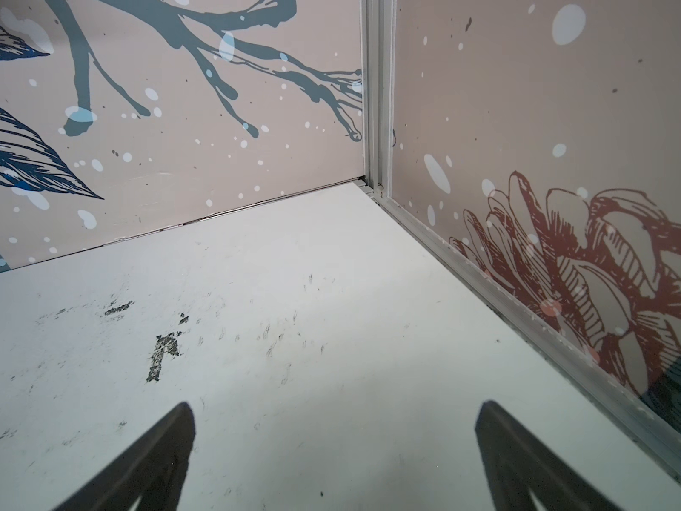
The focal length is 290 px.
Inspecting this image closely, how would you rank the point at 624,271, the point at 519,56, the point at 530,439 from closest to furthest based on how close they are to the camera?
the point at 530,439
the point at 624,271
the point at 519,56

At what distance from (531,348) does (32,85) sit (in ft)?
1.904

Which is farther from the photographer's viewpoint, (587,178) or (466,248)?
(466,248)

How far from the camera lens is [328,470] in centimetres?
17.7

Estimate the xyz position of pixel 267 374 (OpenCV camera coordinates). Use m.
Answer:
(-0.058, 0.088, 0.228)

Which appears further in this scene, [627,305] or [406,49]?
[406,49]

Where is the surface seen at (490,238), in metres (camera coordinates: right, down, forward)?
(0.177, -0.019, 0.341)

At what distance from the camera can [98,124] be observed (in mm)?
367

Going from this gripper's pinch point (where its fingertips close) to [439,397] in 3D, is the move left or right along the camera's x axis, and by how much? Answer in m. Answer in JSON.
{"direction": "right", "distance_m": 0.072}

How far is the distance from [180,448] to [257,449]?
0.121 m

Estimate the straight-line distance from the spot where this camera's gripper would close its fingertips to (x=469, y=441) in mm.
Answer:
136

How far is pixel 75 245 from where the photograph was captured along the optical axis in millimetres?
416

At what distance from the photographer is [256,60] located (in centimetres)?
39.4

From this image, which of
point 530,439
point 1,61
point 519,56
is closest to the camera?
point 530,439

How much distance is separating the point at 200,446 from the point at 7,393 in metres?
0.184

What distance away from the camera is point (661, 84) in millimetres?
175

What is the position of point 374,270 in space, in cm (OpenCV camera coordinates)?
(3.7, 1.5, 31.4)

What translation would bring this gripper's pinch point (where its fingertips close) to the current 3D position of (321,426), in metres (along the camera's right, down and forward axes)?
(-0.011, 0.059, 0.101)

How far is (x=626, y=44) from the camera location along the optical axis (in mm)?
183

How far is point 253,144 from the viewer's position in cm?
44.7

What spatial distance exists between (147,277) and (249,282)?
0.128 m

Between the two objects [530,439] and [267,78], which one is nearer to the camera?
[530,439]

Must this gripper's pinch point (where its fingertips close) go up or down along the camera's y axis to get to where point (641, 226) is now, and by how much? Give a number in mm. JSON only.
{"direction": "up", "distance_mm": 68}

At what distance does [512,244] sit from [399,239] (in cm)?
12.1

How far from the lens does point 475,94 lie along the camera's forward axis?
300 mm

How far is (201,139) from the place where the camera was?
419 millimetres

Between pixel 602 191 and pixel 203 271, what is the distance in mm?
382
